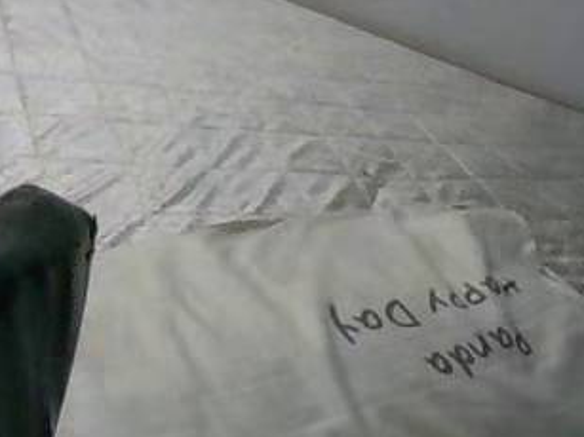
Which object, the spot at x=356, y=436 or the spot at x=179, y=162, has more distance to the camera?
the spot at x=179, y=162

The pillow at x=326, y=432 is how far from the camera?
approx. 0.390 m

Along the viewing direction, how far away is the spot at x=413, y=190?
approx. 0.966 m

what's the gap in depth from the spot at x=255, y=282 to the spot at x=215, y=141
approx. 0.469 m

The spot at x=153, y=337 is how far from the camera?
approx. 0.411 m

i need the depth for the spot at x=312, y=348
approx. 0.427 m

